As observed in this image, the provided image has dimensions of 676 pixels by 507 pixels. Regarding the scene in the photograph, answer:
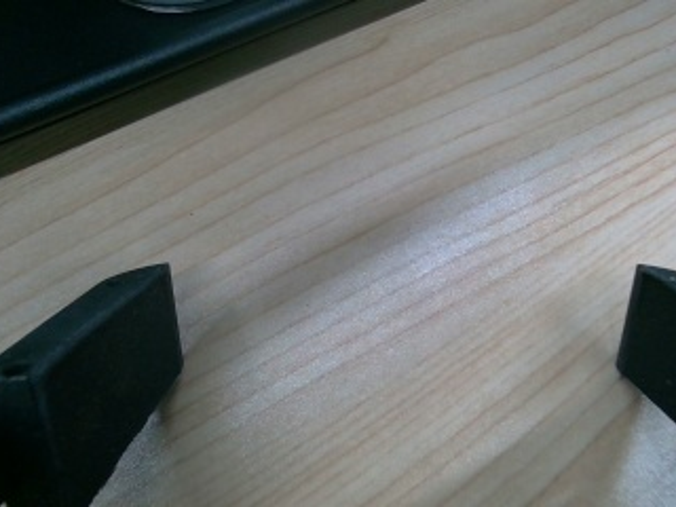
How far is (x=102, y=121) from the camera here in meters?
0.104

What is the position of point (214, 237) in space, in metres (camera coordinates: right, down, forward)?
(-0.025, -0.003, 0.092)

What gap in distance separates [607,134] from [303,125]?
0.068 metres

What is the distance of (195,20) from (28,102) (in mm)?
38

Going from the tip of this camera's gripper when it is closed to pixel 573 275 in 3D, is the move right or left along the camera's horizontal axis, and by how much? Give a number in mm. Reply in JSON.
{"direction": "right", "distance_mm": 33}

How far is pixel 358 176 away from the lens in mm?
97

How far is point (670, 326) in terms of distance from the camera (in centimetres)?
6.4

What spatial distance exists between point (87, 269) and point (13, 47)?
55 mm

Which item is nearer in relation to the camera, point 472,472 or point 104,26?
point 472,472

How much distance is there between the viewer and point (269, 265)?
8.9 centimetres

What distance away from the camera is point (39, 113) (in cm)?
9.0

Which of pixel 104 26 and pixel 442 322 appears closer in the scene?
pixel 442 322

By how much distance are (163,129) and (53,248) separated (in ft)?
0.111

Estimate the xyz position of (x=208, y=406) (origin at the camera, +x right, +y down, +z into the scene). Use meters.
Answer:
(-0.022, 0.026, 0.080)

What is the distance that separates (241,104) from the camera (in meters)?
0.106

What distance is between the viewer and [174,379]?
0.255ft

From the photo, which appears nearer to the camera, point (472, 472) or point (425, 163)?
point (472, 472)

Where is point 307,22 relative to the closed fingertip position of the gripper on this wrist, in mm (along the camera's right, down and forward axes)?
(-20, -66, 2)

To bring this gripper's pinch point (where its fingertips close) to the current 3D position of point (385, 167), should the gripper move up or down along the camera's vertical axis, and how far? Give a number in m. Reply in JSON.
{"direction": "up", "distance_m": 0.026}

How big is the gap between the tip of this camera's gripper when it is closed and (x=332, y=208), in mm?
29

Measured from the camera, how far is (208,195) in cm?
9.6

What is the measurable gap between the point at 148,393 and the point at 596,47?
4.95 inches

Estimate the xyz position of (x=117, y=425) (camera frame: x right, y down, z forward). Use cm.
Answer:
(-3.0, 2.3, 6.2)

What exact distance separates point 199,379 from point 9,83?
2.96 inches

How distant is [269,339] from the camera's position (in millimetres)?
84
